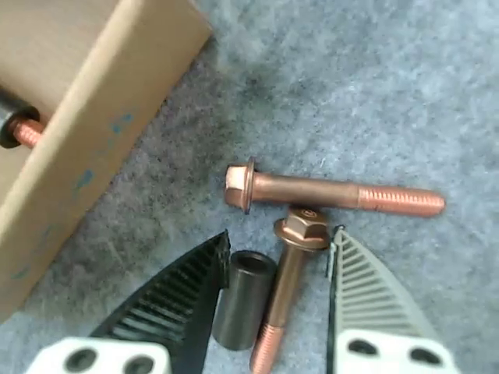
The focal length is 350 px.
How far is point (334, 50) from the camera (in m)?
0.130
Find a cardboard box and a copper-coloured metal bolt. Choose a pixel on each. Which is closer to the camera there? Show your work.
Cardboard box: pixel (97, 64), depth ≈ 8.6 cm
Copper-coloured metal bolt: pixel (246, 185), depth ≈ 13.3 cm
Depths: 8.6 < 13.3
Closer to the camera: cardboard box
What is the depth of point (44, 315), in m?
0.173
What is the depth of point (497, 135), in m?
0.127
